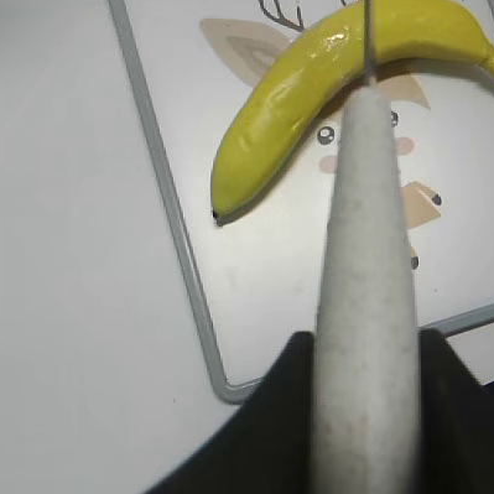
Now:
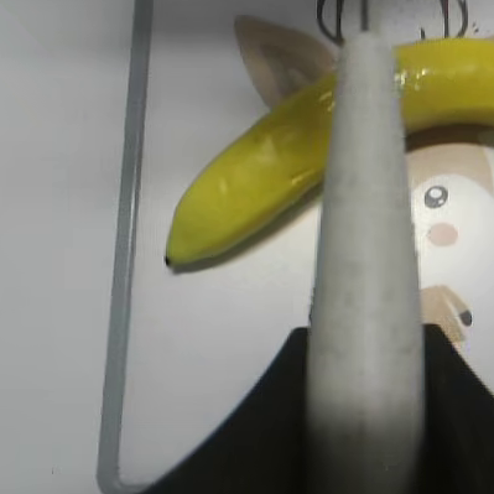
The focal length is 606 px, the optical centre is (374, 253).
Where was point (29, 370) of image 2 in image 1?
[128, 328]
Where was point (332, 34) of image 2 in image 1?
[276, 17]
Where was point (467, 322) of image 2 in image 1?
[438, 202]
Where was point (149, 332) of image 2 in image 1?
[212, 273]
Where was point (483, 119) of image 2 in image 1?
[409, 52]
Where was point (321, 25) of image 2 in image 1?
[265, 12]
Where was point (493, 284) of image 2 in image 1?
[448, 169]
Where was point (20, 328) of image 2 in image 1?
[110, 300]
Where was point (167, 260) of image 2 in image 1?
[214, 214]
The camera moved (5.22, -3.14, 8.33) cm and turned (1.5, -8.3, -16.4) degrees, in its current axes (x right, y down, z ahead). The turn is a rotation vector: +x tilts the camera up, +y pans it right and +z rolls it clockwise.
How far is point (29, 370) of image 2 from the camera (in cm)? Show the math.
In image 1: (128, 328)
Lens distortion: small
Corrected for the turn = (128, 328) rotated by (-1.5, 8.3, 16.4) degrees = (211, 283)
Disparity in x = 211 − 29 = 182 px
Pixels from centre = 211 − 374 = -163 px
Depth = (focal length × move right − pixels from centre × move ahead) ÷ disparity = (606 × 5.22 − (-163) × 8.33) ÷ 182 = (3163.32 − (-1357.79)) ÷ 182 = 4521.11 ÷ 182 = 24.8 cm
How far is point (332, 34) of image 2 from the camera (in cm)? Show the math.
In image 1: (276, 17)
Lens distortion: small
Corrected for the turn = (276, 17) rotated by (-1.5, 8.3, 16.4) degrees = (431, 31)
Disparity in x = 431 − 332 = 99 px
Pixels from centre = 431 − 374 = 57 px
Depth = (focal length × move right − pixels from centre × move ahead) ÷ disparity = (606 × 5.22 − 57 × 8.33) ÷ 99 = (3163.32 − 474.81) ÷ 99 = 2688.51 ÷ 99 = 27.2 cm
